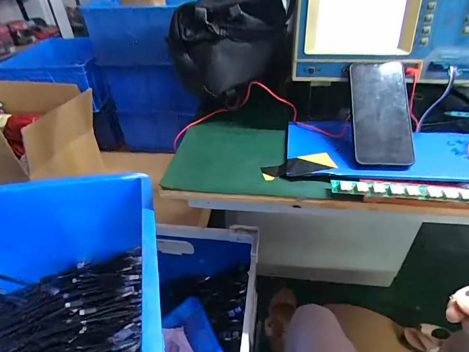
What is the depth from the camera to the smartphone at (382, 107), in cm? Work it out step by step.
Edge pixels: (378, 63), (385, 166)
Real size across the view ≈ 14.6 cm
Size in the image = √((385 - 378)² + (166 - 63)²) = 103 px
Focal length ≈ 300 px
Distance from the camera = focal length · real size / size in the image = 300 · 14.6 / 103 = 42.5 cm
